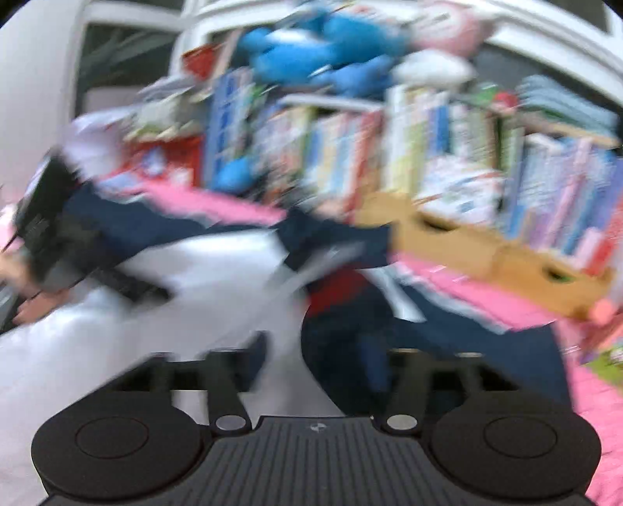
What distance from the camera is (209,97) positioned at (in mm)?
516

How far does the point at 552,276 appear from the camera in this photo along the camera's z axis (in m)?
0.37

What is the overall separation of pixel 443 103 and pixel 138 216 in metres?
0.57

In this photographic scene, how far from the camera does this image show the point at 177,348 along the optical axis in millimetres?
208

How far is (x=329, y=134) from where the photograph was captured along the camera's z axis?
508mm

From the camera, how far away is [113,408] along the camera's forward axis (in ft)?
0.17

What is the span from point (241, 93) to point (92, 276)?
1.561ft

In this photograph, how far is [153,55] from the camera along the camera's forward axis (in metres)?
0.64

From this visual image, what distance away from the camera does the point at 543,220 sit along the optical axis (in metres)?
0.38

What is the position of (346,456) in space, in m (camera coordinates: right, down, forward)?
(0.005, 0.035, 0.047)

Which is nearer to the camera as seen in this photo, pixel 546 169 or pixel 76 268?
pixel 76 268

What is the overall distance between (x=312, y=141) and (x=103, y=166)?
2.053ft

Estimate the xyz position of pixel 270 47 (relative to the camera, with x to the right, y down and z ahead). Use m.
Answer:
(-0.092, -0.432, 0.443)

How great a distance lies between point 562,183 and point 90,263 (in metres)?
0.62

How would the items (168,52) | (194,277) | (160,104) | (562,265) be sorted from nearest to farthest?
1. (194,277)
2. (562,265)
3. (160,104)
4. (168,52)

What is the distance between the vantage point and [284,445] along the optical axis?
0.162 feet
